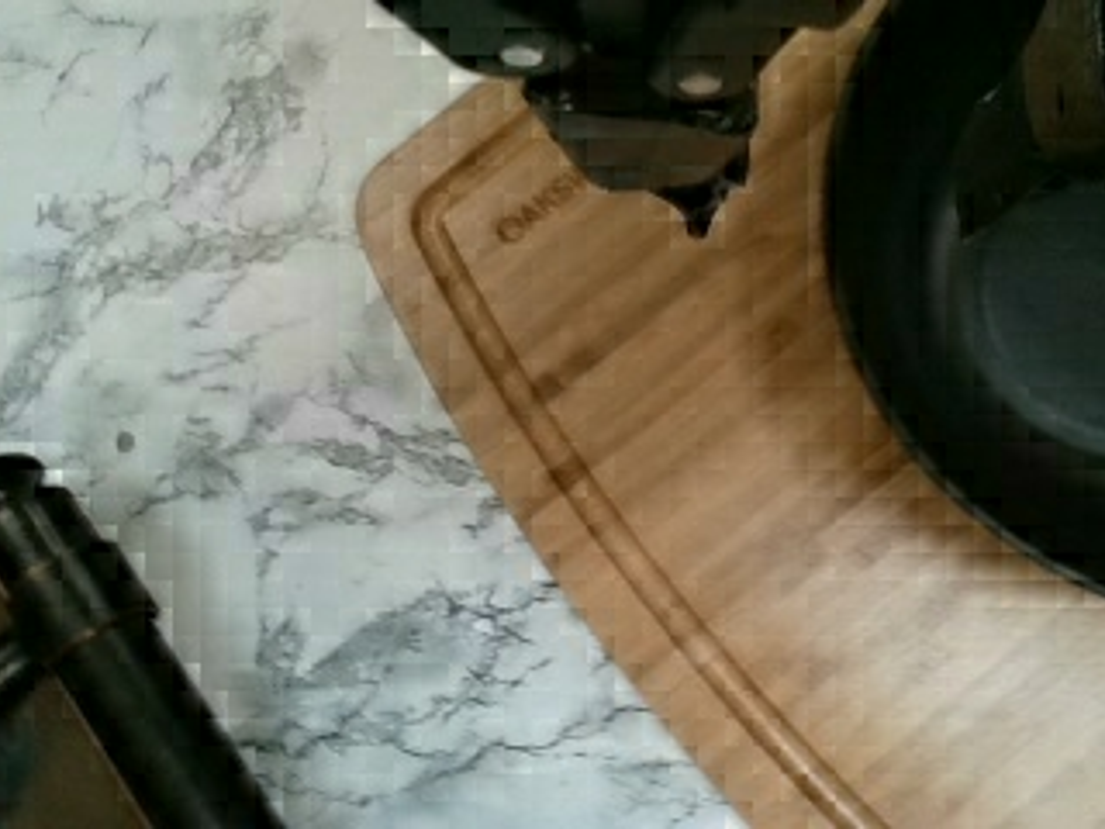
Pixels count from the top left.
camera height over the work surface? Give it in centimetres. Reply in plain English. It's 30.3 cm up.
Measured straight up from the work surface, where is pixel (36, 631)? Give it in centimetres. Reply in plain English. It's 8.6 cm up.
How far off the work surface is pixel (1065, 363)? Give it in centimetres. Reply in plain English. It's 1.6 cm up.
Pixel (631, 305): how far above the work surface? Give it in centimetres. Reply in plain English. Its height is 1.8 cm.
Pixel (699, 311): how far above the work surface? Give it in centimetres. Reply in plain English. It's 1.8 cm up.
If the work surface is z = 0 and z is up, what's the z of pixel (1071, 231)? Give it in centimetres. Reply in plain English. Its height is 1.7 cm.
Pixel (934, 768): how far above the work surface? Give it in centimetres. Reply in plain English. It's 1.6 cm up.
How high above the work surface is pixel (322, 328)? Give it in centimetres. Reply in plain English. It's 0.0 cm up.
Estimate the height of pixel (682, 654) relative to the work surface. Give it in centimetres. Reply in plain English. It's 1.7 cm up.
